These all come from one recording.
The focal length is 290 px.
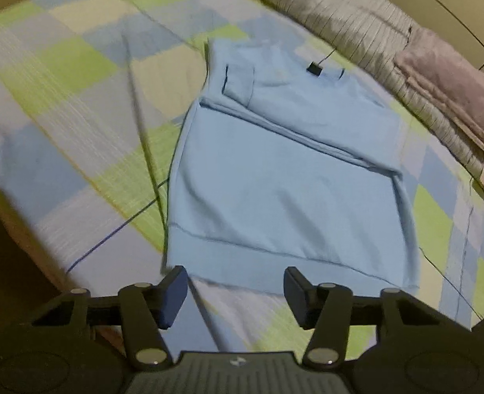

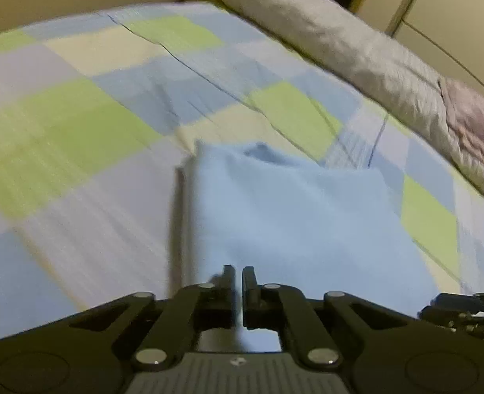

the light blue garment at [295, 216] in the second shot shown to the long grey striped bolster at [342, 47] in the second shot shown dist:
59cm
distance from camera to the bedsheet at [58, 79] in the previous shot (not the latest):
38cm
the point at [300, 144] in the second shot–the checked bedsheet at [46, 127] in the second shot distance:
32cm
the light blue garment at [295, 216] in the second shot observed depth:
23cm
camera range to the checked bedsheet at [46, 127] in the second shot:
24cm
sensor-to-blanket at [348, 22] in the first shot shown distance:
68cm
